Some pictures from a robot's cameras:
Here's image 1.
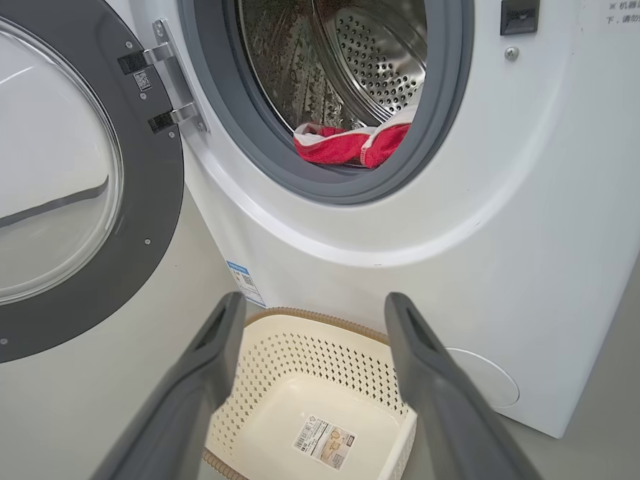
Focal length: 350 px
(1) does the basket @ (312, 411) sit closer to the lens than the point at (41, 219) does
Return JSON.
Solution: {"value": false}
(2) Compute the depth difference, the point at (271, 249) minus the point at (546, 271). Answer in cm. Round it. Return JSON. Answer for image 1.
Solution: {"value_cm": 26}
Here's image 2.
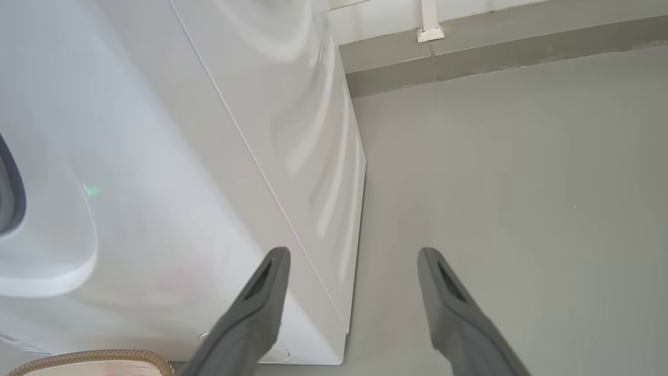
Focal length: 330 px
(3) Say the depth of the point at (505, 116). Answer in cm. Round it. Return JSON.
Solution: {"value_cm": 69}
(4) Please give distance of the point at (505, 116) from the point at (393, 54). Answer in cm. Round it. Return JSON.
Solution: {"value_cm": 37}
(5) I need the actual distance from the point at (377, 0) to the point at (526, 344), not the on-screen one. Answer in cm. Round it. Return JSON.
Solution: {"value_cm": 92}
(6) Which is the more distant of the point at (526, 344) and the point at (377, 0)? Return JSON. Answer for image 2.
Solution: {"value": "point at (377, 0)"}
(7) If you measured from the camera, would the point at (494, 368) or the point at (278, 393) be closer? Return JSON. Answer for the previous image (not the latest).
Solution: {"value": "point at (494, 368)"}
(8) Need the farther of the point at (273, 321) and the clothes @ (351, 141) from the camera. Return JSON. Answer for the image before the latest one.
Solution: {"value": "point at (273, 321)"}
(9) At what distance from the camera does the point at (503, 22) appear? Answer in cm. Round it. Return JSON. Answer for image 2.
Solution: {"value_cm": 87}
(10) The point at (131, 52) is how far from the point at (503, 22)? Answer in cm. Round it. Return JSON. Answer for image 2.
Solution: {"value_cm": 99}
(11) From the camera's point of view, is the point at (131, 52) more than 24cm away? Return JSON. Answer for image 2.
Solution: {"value": false}
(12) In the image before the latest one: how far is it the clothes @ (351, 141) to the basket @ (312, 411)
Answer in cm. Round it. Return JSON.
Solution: {"value_cm": 40}
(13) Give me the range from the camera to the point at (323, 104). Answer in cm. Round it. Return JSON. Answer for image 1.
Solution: {"value_cm": 60}
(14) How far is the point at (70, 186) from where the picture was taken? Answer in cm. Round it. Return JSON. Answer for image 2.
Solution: {"value_cm": 23}
